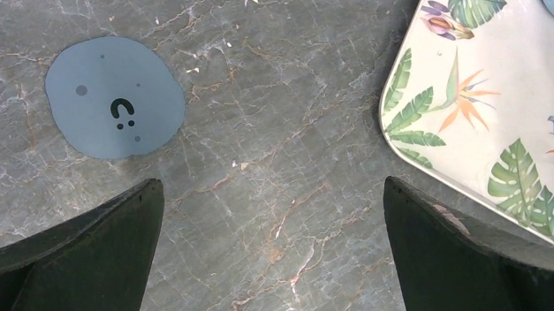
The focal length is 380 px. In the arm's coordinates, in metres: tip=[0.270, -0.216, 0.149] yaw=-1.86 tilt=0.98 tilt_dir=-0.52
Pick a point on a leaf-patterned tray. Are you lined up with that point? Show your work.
Leaf-patterned tray: pixel (480, 121)
Where the gripper would land if lowered vertically: (213, 175)
Error right in the picture: about 0.250 m
Error up in the picture: about 0.046 m
Picture right, in the arm's axes = (cos(yaw), sin(yaw)) = (cos(-1.86), sin(-1.86)) = (-0.285, -0.958)
Picture up, in the arm's axes = (-sin(yaw), cos(yaw)) = (0.958, -0.285)
Move = error right * picture right + error up * picture up = 0.250 * (-0.285, -0.958) + 0.046 * (0.958, -0.285) = (-0.027, -0.253) m
Goal = tip + move = (0.270, -0.216) + (-0.027, -0.253) = (0.243, -0.469) m
Length of the move = sqrt((-0.027)^2 + (-0.253)^2) = 0.254 m
Lined up (within 0.02 m)? 0.254 >= 0.02, so no
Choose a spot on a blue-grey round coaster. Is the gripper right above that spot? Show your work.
Blue-grey round coaster: pixel (115, 94)
Where the gripper would land if lowered vertically: (213, 175)
Error right in the picture: about -0.068 m
Error up in the picture: about 0.056 m
Picture right, in the arm's axes = (cos(yaw), sin(yaw)) = (cos(-1.86), sin(-1.86)) = (-0.285, -0.958)
Picture up, in the arm's axes = (-sin(yaw), cos(yaw)) = (0.958, -0.285)
Move = error right * picture right + error up * picture up = -0.068 * (-0.285, -0.958) + 0.056 * (0.958, -0.285) = (0.073, 0.049) m
Goal = tip + move = (0.270, -0.216) + (0.073, 0.049) = (0.343, -0.167) m
Length of the move = sqrt(0.073^2 + 0.049^2) = 0.088 m
Lined up (within 0.02 m)? 0.088 >= 0.02, so no
